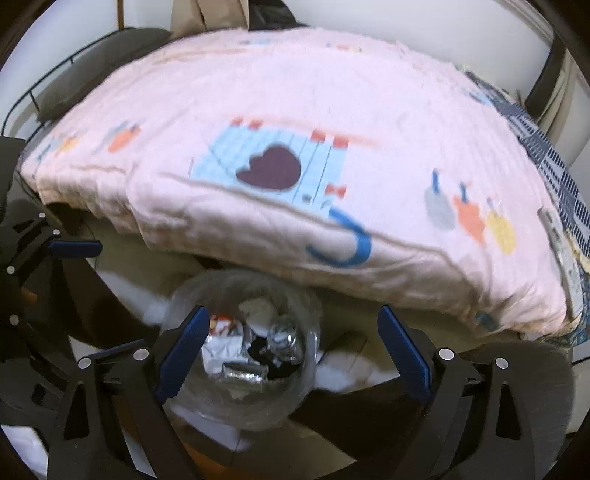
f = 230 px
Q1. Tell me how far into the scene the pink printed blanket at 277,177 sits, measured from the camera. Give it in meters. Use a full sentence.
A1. In camera coordinates, the pink printed blanket at 277,177 has a depth of 0.157m.

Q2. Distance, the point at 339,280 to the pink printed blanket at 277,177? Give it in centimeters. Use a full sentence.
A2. The pink printed blanket at 277,177 lies at a distance from the point at 339,280 of about 8.9cm.

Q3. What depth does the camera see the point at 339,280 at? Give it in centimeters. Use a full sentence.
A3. Measured from the camera, the point at 339,280 is 17.0cm away.

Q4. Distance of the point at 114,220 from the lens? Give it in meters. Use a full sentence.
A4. The z-distance from the camera to the point at 114,220 is 0.191m.

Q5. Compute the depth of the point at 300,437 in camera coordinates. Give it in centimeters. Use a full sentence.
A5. The z-distance from the camera to the point at 300,437 is 35.2cm.

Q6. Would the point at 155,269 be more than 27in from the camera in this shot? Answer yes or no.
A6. No.

